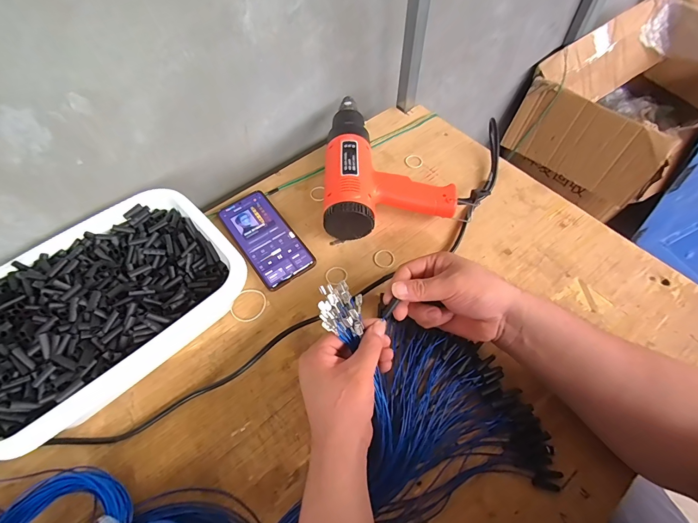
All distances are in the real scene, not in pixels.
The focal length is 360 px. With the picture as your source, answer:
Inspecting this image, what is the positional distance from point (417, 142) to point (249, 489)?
56.5 cm

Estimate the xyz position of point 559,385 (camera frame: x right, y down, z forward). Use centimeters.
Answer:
(21.6, 12.7, 36.5)

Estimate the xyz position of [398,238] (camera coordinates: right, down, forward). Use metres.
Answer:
(0.072, -0.034, 0.525)

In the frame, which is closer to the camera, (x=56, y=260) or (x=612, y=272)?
(x=56, y=260)

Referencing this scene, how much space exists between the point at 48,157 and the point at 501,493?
0.631 meters

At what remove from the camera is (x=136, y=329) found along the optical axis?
0.374 m

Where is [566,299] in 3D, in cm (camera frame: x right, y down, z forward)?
(28.4, 4.9, 46.4)

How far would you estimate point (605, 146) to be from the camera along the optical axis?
1.067 metres

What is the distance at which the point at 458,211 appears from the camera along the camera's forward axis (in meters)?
0.531

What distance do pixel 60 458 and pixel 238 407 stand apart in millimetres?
189

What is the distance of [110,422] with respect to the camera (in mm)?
399

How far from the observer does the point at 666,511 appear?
0.396m

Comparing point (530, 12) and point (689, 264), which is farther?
point (689, 264)

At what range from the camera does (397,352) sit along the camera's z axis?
425mm

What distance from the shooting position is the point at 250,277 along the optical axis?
48.9cm

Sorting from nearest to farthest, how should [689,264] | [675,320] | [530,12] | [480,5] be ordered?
[675,320] < [480,5] < [530,12] < [689,264]

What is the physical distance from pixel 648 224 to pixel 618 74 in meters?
0.571

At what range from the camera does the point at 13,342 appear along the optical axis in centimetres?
35.0

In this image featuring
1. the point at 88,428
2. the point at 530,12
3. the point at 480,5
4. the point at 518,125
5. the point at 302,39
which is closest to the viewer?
the point at 88,428

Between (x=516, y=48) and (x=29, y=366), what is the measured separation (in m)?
1.289

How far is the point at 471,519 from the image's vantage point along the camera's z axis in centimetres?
34.5

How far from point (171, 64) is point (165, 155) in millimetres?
123

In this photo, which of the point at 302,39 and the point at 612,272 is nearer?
the point at 612,272
